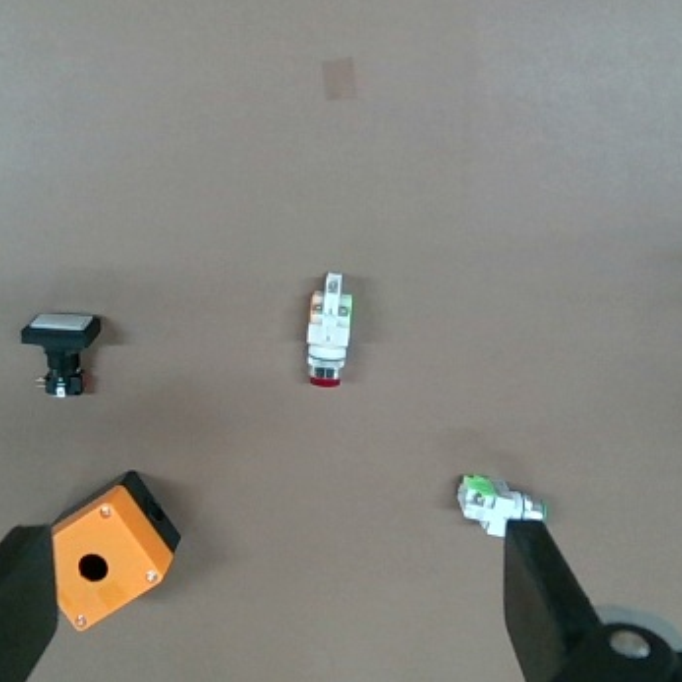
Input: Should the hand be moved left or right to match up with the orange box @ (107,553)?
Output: Going by the photo, left.
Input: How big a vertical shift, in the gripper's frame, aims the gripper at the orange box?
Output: That's 7.4 in down, gripper frame.
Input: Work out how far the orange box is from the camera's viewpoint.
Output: It's roughly 21.4 in from the lens.
